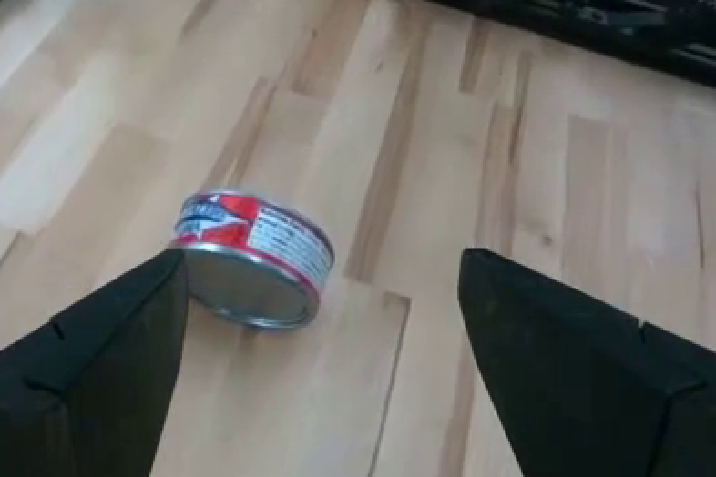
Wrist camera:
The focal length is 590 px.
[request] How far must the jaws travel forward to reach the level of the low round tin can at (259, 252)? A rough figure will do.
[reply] 6 inches
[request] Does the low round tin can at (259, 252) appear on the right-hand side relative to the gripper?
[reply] no
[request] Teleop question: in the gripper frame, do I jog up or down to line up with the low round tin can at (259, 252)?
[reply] down
